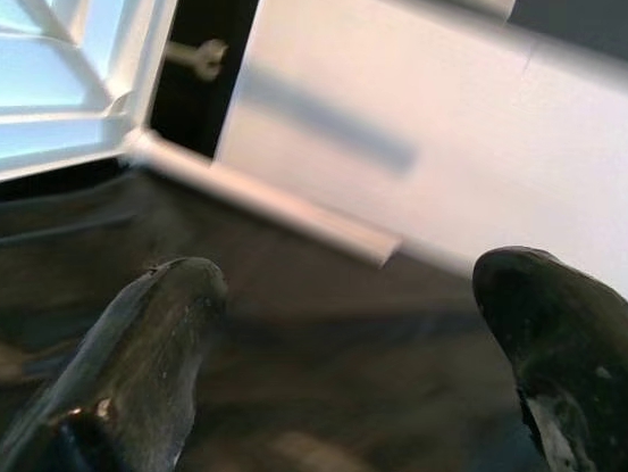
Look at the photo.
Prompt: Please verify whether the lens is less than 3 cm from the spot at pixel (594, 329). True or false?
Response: false

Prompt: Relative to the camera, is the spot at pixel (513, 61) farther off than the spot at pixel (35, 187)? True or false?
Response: true

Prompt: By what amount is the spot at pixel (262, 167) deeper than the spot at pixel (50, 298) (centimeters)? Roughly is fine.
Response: 50 cm

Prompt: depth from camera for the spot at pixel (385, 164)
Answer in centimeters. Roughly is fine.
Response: 77 cm

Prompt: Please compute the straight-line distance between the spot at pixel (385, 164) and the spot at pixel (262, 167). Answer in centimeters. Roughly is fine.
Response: 21 cm

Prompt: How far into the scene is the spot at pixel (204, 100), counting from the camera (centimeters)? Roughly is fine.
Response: 82 cm

